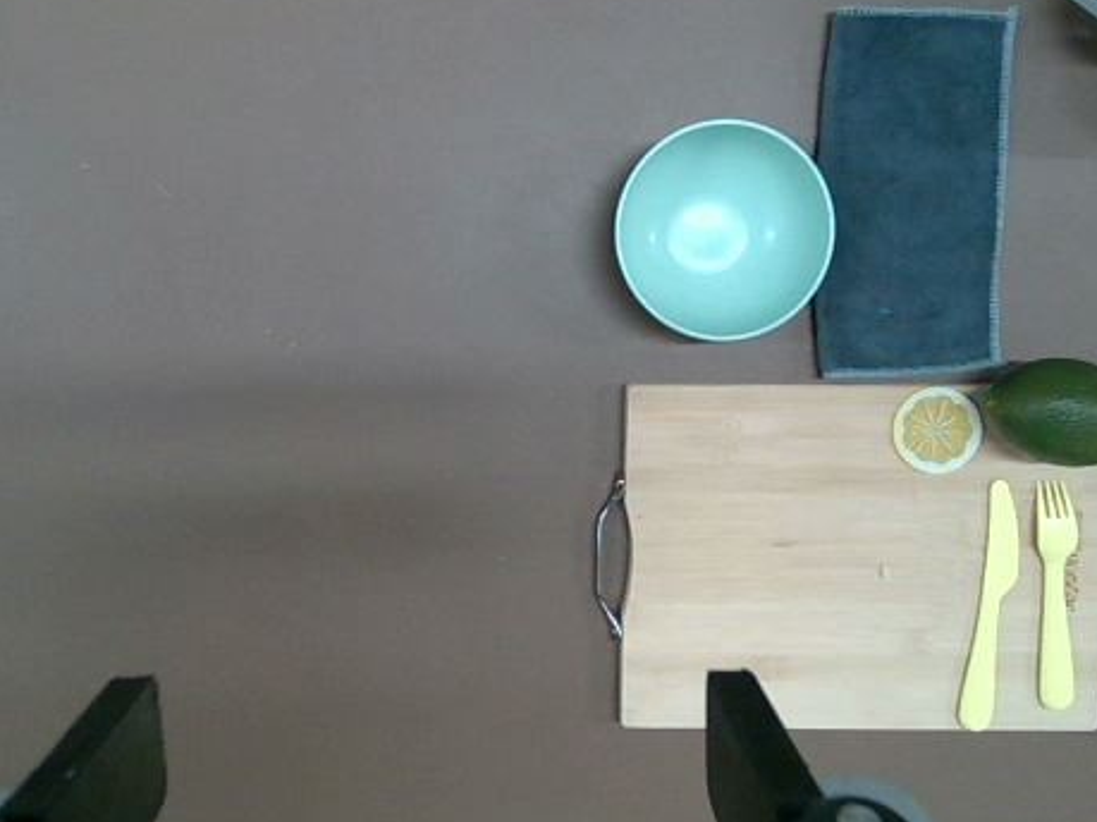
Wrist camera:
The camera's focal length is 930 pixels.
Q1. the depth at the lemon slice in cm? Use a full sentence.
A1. In this image, the depth of the lemon slice is roughly 60.8 cm.

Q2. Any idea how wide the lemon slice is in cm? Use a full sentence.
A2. The lemon slice is roughly 5.8 cm across.

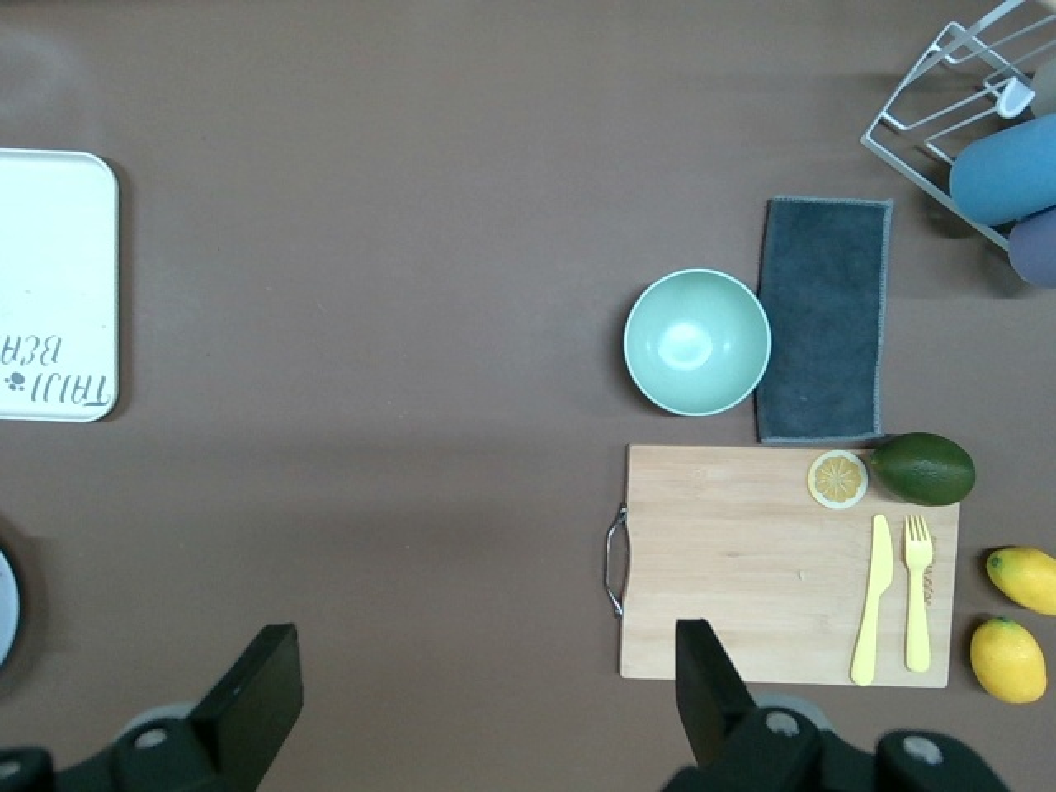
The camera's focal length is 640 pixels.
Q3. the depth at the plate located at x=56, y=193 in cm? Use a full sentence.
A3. In this image, the depth of the plate located at x=56, y=193 is roughly 62.6 cm.

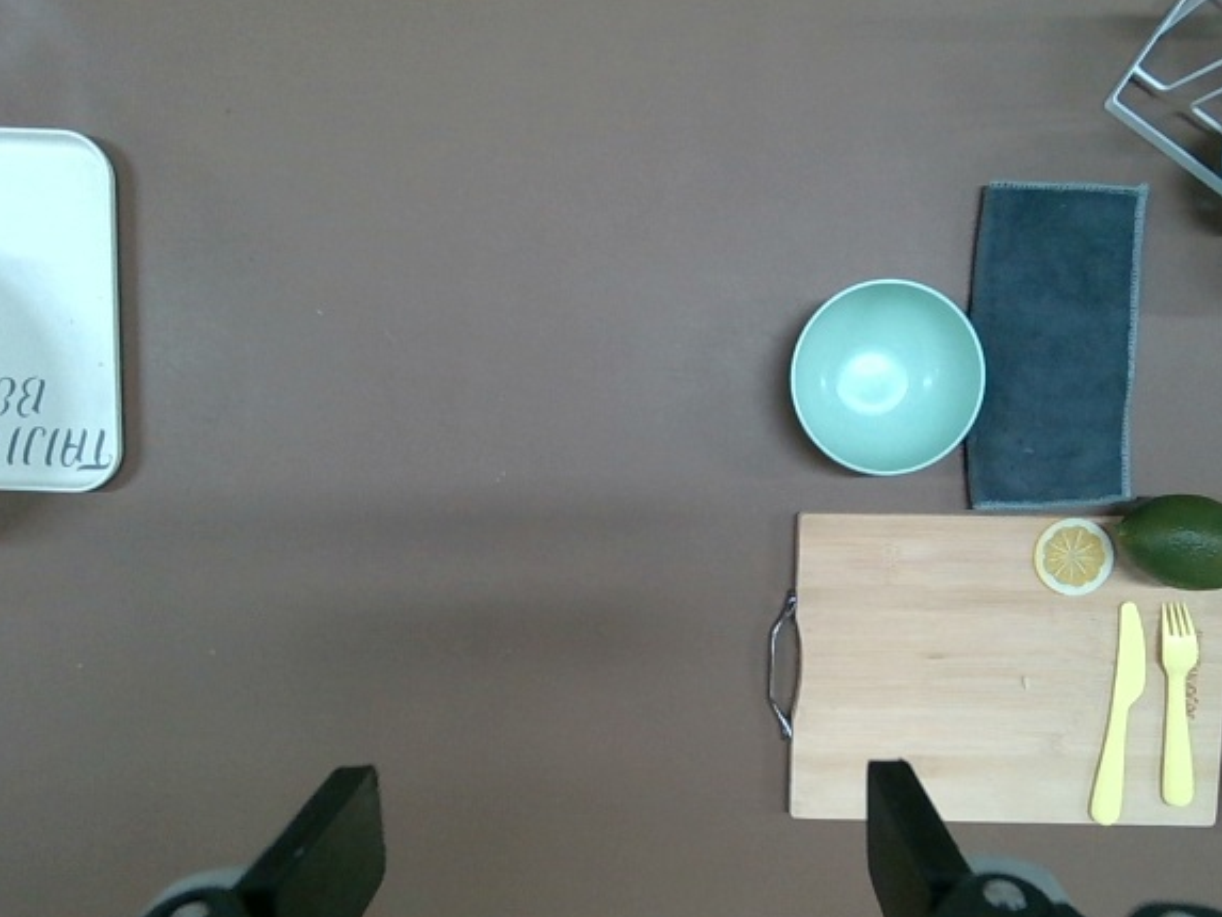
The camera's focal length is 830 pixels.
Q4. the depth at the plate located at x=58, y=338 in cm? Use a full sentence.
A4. In this image, the depth of the plate located at x=58, y=338 is roughly 61.4 cm.

